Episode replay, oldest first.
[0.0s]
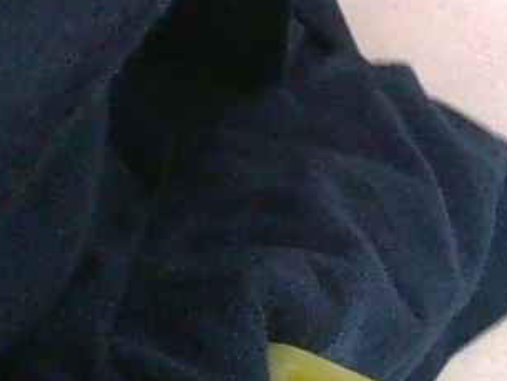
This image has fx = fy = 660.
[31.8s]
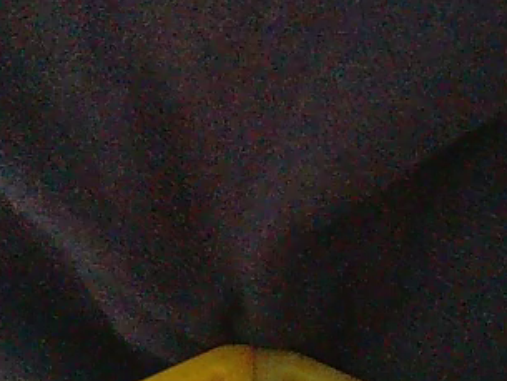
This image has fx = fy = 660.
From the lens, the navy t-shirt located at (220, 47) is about 79 mm away.
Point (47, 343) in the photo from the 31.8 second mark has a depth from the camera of 105 mm.
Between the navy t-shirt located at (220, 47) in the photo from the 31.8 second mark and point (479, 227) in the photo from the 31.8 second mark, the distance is 40 mm.
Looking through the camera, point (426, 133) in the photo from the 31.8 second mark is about 79 mm away.
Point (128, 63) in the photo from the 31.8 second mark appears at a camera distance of 83 mm.
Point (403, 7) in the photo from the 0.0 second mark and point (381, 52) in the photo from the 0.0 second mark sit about 21 mm from each other.
